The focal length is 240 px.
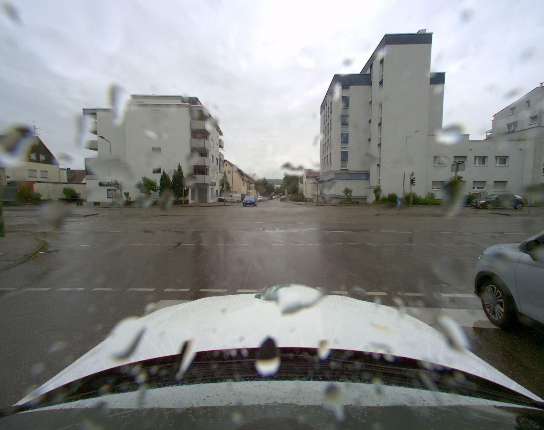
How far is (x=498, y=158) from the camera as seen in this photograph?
31188mm

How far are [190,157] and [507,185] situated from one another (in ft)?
145

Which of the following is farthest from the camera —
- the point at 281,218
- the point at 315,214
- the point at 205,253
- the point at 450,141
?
the point at 450,141

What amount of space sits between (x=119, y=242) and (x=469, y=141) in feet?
131

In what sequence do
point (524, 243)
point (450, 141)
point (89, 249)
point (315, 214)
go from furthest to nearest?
point (450, 141), point (315, 214), point (89, 249), point (524, 243)

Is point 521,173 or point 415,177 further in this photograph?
point 521,173

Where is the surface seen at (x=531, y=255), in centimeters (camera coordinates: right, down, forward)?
(275, 41, 254)

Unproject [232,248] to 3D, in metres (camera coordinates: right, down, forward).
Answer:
(-1.39, 1.13, 8.31)

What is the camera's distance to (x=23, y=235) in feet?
38.8

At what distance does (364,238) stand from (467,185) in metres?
31.1

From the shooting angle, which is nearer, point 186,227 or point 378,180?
point 186,227

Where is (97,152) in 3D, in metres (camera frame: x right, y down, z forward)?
(-27.61, -9.73, 36.84)

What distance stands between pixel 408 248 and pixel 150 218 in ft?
58.8

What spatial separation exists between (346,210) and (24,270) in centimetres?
2208

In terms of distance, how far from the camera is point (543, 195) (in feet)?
91.1

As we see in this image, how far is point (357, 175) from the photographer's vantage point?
3646cm

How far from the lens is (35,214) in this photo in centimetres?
2279

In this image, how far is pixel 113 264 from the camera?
6346mm

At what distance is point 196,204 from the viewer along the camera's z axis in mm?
35513

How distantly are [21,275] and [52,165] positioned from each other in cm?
4874

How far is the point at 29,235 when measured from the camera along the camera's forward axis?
486 inches

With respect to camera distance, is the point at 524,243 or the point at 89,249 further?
the point at 89,249

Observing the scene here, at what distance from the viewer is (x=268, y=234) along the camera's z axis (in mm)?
11444
